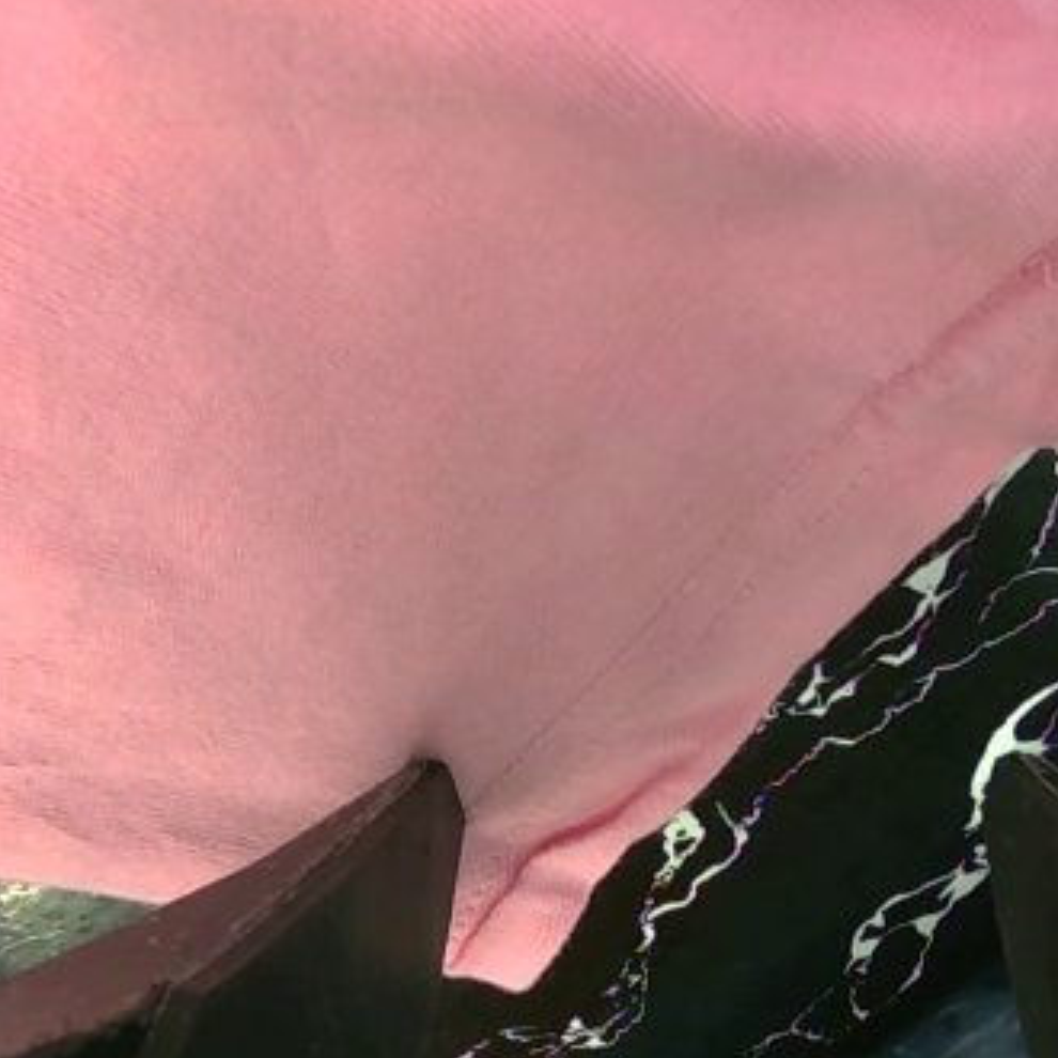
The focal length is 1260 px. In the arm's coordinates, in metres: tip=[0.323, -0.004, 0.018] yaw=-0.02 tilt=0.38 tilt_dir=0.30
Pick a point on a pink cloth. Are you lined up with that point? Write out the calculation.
Pink cloth: pixel (319, 312)
Going straight down, the gripper lands at: (693, 750)
Gap right in the picture ≈ -0.030 m
Gap up in the picture ≈ 0.065 m
Picture right, in the arm's axes = (cos(yaw), sin(yaw)) = (cos(-0.02), sin(-0.02)) = (1.000, -0.020)
Picture up, in the arm's axes = (-sin(yaw), cos(yaw)) = (0.020, 1.000)
Move = gap right × picture right + gap up × picture up = -0.030 × (1.000, -0.020) + 0.065 × (0.020, 1.000) = (-0.029, 0.066) m
Goal = tip + move = (0.323, -0.004) + (-0.029, 0.066) = (0.294, 0.062) m
Length of the move = √((-0.029)² + 0.066²) = 0.072 m
Lined up (within 0.02 m)? 0.072 ≥ 0.02, so no
